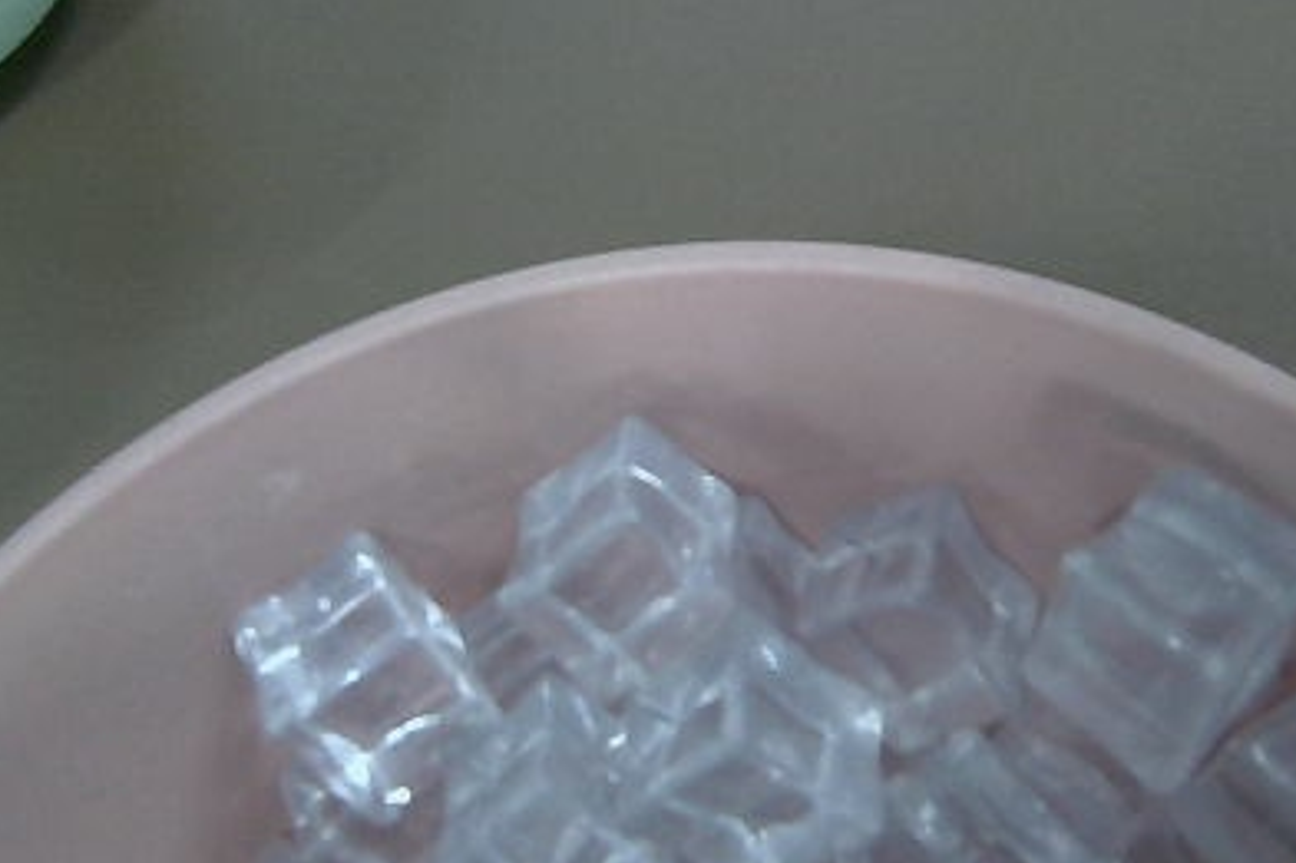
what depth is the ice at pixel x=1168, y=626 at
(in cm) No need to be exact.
That's 16 cm.

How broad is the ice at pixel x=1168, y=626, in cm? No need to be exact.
Roughly 2 cm.

